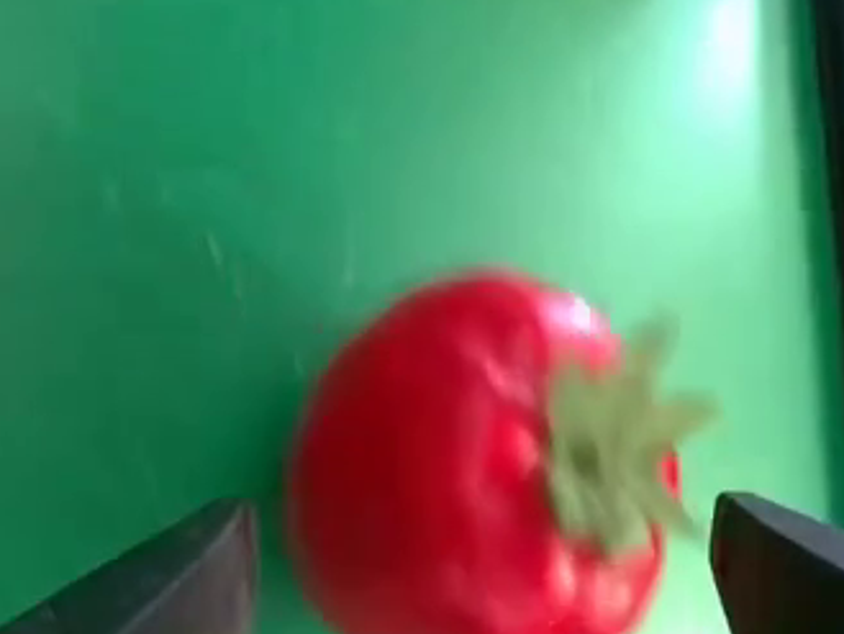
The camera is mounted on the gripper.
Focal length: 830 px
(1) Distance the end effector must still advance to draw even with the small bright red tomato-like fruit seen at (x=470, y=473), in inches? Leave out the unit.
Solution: 0.4
